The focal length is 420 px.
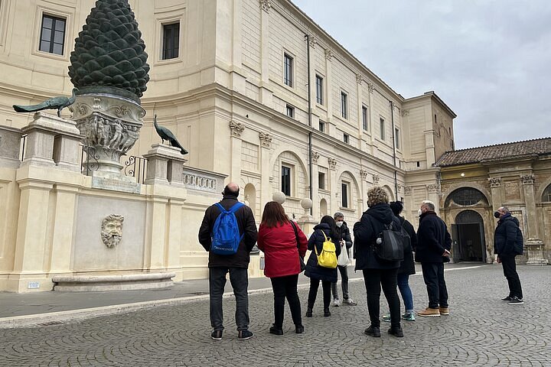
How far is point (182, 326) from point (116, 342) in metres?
1.10

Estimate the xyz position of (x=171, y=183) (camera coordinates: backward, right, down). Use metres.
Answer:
(-12.05, -2.95, -0.01)

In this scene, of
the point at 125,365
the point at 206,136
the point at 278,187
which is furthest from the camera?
the point at 278,187

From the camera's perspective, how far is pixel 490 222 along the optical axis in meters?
34.3

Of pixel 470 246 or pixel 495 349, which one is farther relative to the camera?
pixel 470 246

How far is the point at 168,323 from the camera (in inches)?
233

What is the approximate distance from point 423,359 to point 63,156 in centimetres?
863

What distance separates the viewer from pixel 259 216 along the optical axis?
21375 millimetres

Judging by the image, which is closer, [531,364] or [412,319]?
[531,364]

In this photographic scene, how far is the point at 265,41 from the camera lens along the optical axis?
78.1ft

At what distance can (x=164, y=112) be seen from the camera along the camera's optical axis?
2130 cm

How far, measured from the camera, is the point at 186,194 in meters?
12.5

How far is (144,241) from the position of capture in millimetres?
11117

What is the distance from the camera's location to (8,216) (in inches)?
357

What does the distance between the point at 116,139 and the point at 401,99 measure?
35714 millimetres

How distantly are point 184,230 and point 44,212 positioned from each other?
4.49m

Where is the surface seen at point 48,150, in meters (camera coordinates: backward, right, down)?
(-9.36, -5.02, -0.74)

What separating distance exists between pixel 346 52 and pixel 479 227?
1927cm

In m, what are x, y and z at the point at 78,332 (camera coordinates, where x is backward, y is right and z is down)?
(-5.32, -2.48, 1.87)

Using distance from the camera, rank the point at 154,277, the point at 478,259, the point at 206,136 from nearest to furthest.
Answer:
the point at 154,277 < the point at 206,136 < the point at 478,259

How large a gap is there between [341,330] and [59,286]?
259 inches

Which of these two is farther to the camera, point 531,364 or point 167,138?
point 167,138

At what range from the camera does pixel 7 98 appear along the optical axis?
19.4m
